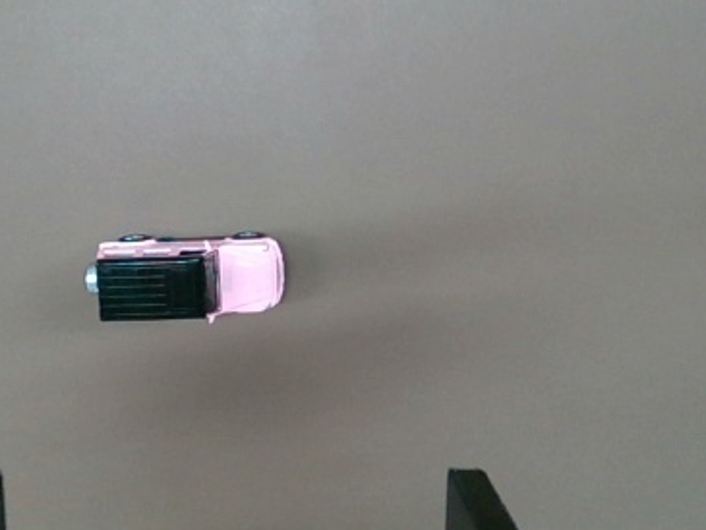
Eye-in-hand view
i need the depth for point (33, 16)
0.481m.
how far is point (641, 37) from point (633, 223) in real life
0.130m.
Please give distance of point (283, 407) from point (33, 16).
0.329m.
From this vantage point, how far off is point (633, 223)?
0.554m.
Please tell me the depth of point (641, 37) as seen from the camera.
0.526m.
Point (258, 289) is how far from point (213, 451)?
0.139m.
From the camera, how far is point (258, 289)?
0.507m.
